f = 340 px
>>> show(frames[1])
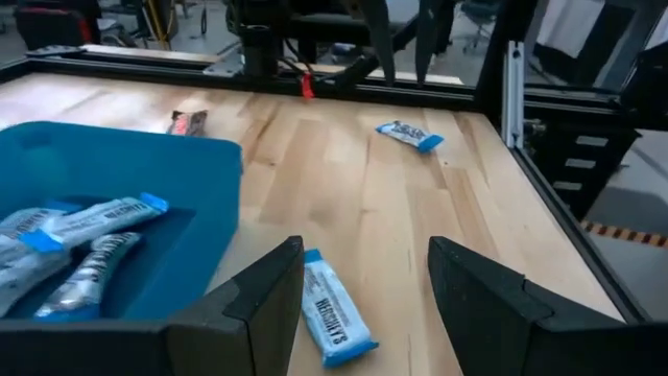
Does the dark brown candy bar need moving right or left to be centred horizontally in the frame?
right
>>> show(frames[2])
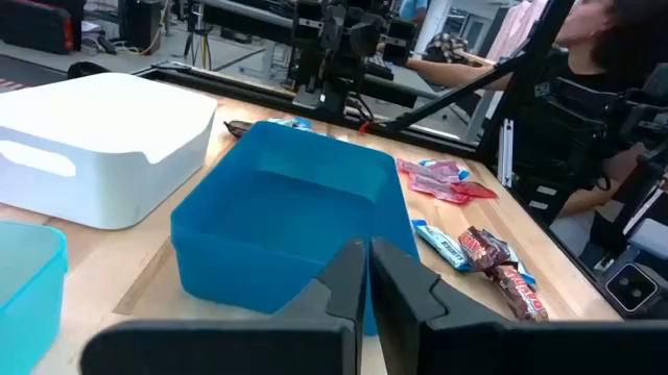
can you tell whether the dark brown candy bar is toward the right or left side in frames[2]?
right
